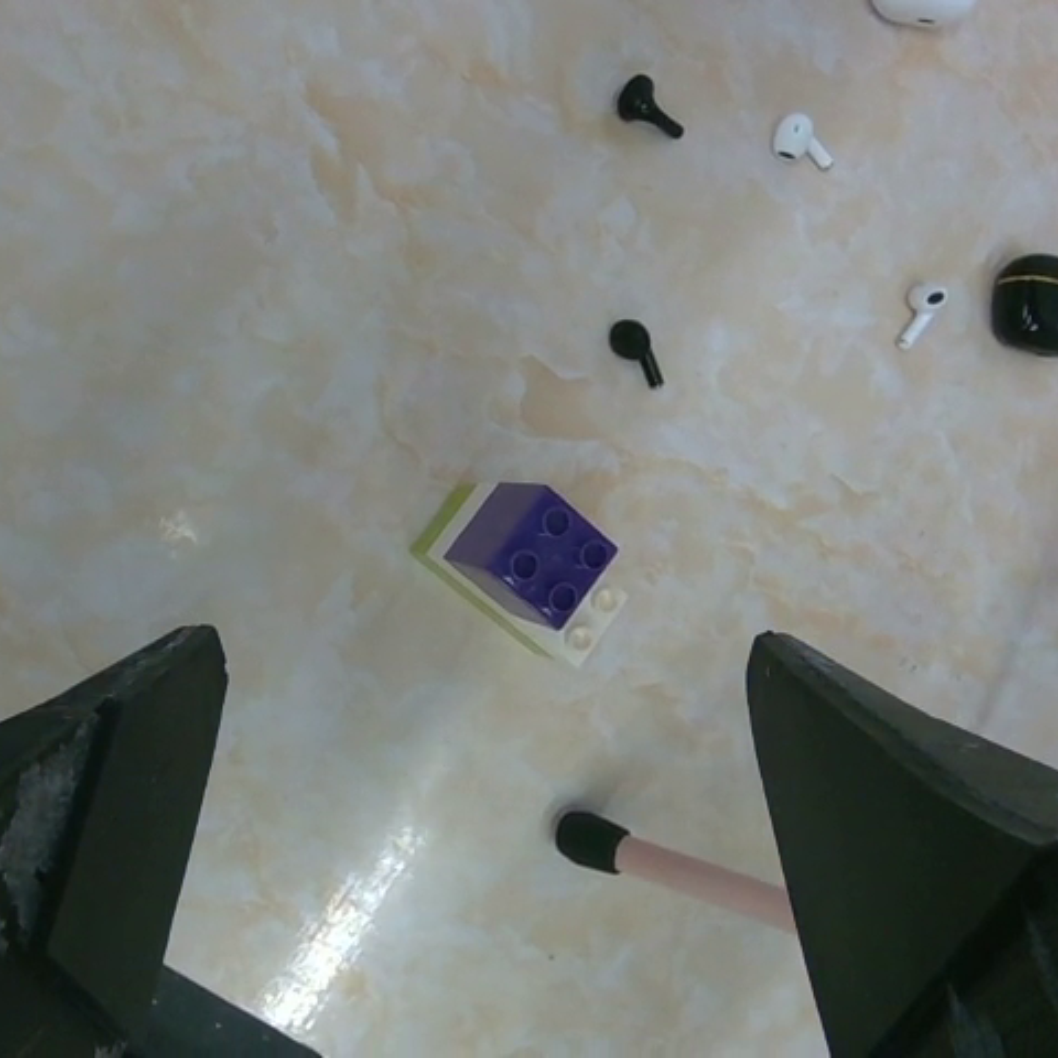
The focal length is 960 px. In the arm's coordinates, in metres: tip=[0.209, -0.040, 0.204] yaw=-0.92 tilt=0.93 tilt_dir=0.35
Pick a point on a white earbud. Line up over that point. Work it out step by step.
White earbud: pixel (794, 142)
Going straight down, the gripper lands at: (270, 588)
Offset right in the picture ≈ 0.216 m
Offset up in the picture ≈ 0.184 m
Picture right, in the arm's axes = (cos(yaw), sin(yaw)) = (cos(-0.92), sin(-0.92)) = (0.606, -0.796)
Picture up, in the arm's axes = (-sin(yaw), cos(yaw)) = (0.796, 0.606)
Move = offset right · picture right + offset up · picture up = 0.216 · (0.606, -0.796) + 0.184 · (0.796, 0.606) = (0.277, -0.060) m
Target = tip + move = (0.209, -0.040) + (0.277, -0.060) = (0.486, -0.100) m
Length of the move = √(0.277² + (-0.060)²) = 0.283 m
Lined up already (within 0.02 m)? 0.283 ≥ 0.02, so no
